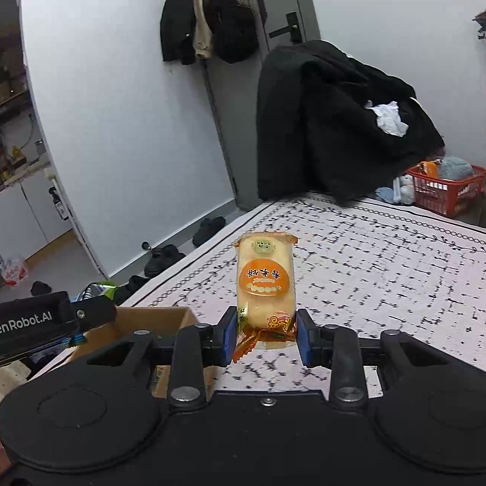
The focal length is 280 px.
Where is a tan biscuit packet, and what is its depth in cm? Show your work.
Position in the image: (265, 255)
Endpoints: (237, 296), (295, 297)
Apparent span = sqrt((295 - 237)**2 + (297 - 296)**2) = 58 px
Physical span ~ 3.0 cm
Distance = focal length * physical span / apparent span = 280 * 3.0 / 58 = 14.5 cm
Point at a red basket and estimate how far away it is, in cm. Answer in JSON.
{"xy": [446, 198], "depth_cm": 44.8}
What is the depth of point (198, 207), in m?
1.549
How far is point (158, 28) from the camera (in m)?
1.015
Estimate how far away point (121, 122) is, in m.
1.091
